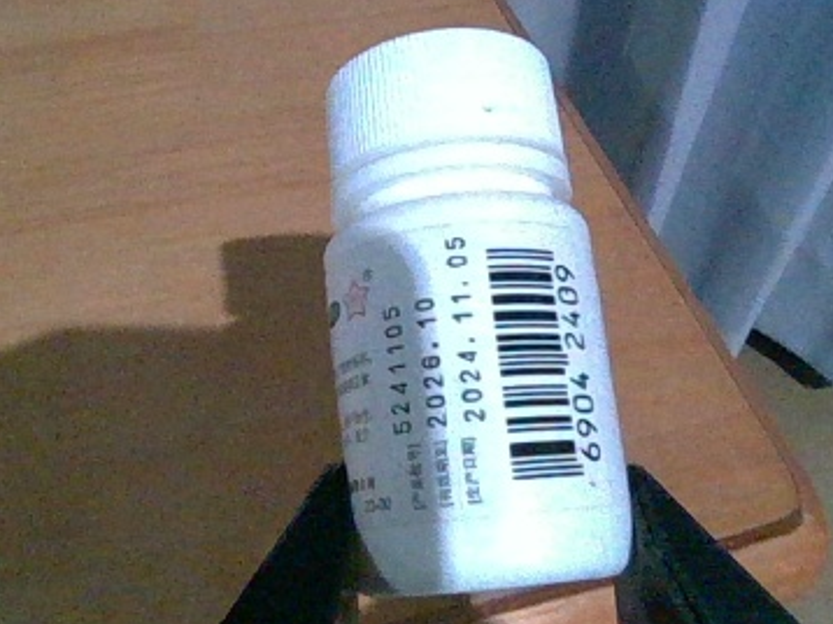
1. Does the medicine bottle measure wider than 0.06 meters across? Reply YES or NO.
NO.
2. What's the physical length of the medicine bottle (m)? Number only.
0.056
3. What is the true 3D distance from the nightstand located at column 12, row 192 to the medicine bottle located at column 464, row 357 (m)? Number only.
0.161
